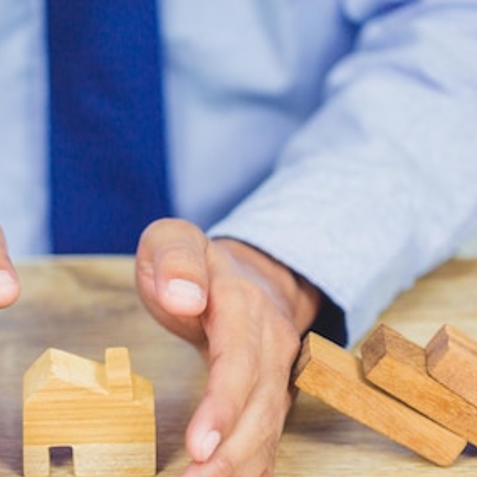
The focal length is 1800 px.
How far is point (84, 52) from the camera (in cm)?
82.6
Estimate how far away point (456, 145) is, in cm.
81.9
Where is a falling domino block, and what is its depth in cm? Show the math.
Position in the image: (370, 402)
Edge pixels: (299, 355), (456, 457)
Size in pixels = √((456 - 299)² + (457 - 355)²) = 187 px
Actual size ≈ 6.9 cm
Depth = focal length · actual size / size in pixels = 1800 · 6.9 / 187 = 66.4 cm
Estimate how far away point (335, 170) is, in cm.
78.8
